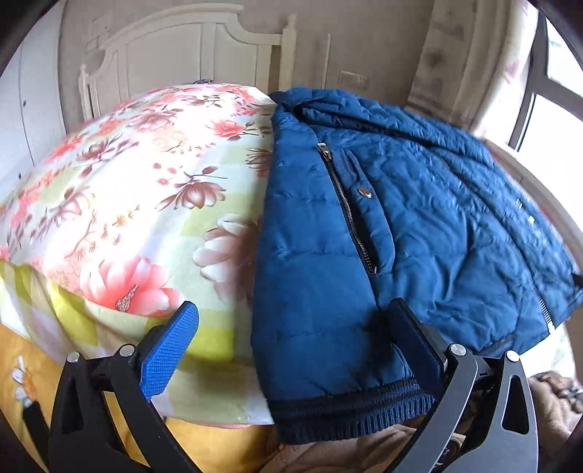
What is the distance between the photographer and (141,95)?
1.148 feet

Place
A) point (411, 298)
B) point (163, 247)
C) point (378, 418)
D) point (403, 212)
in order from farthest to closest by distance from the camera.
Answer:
1. point (403, 212)
2. point (163, 247)
3. point (411, 298)
4. point (378, 418)

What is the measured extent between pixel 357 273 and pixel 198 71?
4.419ft

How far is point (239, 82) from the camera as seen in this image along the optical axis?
96.7 centimetres

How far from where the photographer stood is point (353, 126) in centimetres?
29.2

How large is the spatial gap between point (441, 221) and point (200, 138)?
296 mm

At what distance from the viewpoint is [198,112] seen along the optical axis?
287mm

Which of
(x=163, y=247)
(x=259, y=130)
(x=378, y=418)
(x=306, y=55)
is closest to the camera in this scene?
(x=378, y=418)

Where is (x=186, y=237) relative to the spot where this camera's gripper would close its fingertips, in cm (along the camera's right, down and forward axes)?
(-7.5, -3.7, 1.7)

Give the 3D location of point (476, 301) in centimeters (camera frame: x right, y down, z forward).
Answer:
(13.0, 4.4, 11.6)

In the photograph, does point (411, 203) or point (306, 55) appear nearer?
point (411, 203)

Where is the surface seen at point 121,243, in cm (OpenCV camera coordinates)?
(-12.6, 0.2, 13.0)

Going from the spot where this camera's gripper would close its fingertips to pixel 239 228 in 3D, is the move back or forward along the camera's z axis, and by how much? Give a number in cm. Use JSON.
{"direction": "forward", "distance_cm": 2.9}

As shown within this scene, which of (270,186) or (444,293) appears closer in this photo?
(444,293)

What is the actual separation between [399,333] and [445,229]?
0.376ft

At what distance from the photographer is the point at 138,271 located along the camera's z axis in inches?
4.79

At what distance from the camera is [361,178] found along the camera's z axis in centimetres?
19.2

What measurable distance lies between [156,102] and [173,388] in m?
0.415

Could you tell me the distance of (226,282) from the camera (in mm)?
127

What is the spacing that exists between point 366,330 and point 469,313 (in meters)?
0.084

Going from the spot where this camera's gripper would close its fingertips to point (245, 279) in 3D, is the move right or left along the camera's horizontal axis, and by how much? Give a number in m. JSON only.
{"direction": "left", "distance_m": 0.028}

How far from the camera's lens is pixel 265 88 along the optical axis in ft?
3.282

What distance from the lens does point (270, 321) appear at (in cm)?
10.0

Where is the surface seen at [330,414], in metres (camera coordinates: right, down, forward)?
(0.016, 0.073, 0.072)

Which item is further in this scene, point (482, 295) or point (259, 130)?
point (259, 130)

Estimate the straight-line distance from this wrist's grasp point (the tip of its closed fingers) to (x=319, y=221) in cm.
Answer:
5.2

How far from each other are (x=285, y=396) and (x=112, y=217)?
177 millimetres
